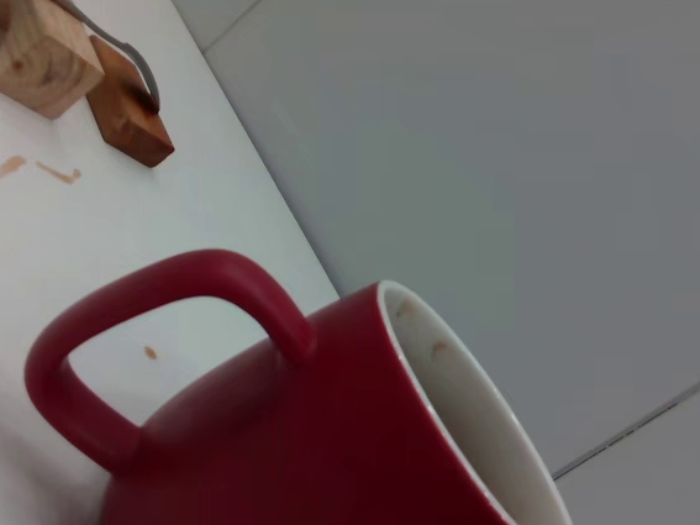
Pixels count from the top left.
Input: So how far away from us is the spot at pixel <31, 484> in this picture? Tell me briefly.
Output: 0.170 metres, roughly.
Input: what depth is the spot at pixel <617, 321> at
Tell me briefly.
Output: Looks like 0.410 metres.
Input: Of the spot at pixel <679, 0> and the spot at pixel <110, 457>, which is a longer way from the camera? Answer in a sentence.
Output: The more distant is the spot at pixel <679, 0>.
